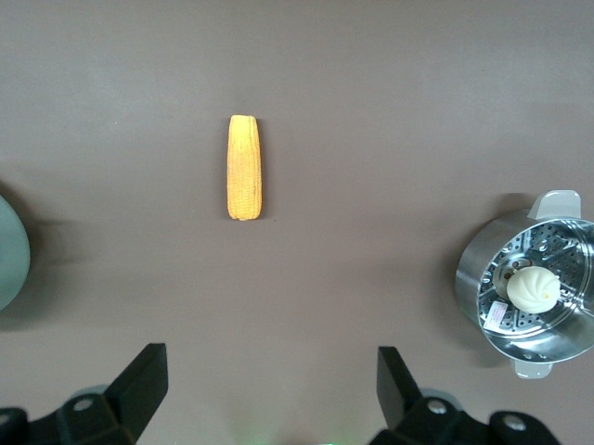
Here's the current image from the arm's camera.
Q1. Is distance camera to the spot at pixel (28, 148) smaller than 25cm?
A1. No.

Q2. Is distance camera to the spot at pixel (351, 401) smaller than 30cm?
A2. No.

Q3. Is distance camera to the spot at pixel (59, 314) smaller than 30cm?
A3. No.

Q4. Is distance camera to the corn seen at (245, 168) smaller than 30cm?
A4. No.

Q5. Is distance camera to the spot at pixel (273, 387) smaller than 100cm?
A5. Yes.

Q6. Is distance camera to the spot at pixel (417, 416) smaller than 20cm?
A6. Yes.

